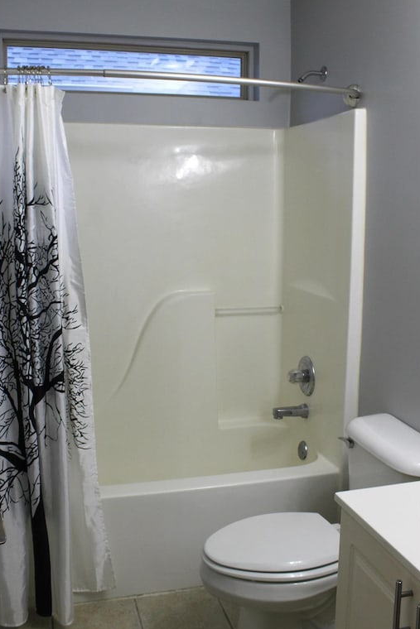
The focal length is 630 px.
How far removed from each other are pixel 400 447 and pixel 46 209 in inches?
51.8

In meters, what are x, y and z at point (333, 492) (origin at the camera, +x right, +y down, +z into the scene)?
(0.47, 0.67, 2.41)

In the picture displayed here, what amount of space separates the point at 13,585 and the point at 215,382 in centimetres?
122

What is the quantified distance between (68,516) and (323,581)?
2.75 feet

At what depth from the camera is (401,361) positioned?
212cm

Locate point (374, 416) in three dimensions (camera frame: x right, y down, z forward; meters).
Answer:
(0.56, 0.35, 2.16)

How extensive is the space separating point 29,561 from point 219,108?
6.75 feet

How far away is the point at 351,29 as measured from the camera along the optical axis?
7.66ft

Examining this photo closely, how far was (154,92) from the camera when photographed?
9.32 feet

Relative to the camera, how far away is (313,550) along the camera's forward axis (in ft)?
6.22

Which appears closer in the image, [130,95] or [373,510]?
[373,510]

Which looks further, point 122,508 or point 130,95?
point 130,95

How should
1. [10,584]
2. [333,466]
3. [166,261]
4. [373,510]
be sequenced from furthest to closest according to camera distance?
[166,261] → [333,466] → [10,584] → [373,510]

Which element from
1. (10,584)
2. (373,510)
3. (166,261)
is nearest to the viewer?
(373,510)

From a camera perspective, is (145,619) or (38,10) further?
(38,10)

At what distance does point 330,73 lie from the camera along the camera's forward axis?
252 cm

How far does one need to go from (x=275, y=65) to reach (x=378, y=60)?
85cm

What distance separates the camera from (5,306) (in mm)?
2012

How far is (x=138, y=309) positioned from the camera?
287 centimetres

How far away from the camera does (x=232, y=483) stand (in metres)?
2.32

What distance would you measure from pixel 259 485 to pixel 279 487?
3.1 inches

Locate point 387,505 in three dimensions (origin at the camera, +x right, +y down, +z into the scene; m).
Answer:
(0.40, 0.43, 1.45)

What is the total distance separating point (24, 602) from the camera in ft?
6.87
